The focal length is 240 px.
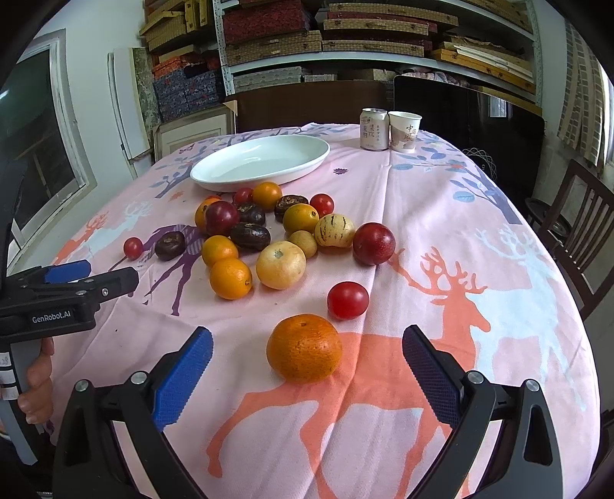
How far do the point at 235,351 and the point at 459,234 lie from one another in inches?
10.34

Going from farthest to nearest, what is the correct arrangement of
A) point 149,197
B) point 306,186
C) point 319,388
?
point 149,197, point 306,186, point 319,388

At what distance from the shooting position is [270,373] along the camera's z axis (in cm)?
14.8

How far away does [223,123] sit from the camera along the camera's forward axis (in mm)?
1120

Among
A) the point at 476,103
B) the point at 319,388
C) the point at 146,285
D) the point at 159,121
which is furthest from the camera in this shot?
the point at 159,121

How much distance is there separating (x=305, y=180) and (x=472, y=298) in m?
0.29

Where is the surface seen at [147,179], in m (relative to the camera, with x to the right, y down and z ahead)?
(-0.423, -0.215, 0.487)

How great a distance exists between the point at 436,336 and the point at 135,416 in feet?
0.61

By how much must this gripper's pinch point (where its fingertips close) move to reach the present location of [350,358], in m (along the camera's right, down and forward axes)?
(0.028, 0.030, 0.023)

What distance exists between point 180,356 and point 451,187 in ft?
1.24

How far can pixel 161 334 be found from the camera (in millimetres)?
174

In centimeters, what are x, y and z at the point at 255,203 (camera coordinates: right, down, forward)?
(-6.7, -7.4, 29.0)

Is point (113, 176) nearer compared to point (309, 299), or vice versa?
point (309, 299)

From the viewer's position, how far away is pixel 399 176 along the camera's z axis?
349 mm

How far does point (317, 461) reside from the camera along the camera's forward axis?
0.331 feet

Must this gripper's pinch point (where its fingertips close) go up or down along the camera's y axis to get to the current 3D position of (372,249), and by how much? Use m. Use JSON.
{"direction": "up", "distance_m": 0.047}

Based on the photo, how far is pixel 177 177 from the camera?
1.503ft

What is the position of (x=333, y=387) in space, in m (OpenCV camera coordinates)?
(0.016, 0.082, 0.138)

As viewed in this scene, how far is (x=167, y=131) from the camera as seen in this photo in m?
1.17

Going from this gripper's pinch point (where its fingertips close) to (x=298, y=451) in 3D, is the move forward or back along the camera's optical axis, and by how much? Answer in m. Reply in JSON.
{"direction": "back", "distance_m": 0.023}

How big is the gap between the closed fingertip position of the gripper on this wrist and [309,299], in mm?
66

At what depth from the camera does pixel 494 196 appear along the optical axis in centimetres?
27.7

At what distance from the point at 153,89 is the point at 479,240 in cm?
194.7

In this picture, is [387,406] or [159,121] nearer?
[387,406]

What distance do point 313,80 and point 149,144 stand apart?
1.17 metres

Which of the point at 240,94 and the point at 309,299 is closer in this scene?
the point at 309,299

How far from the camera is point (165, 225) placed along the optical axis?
0.31 metres
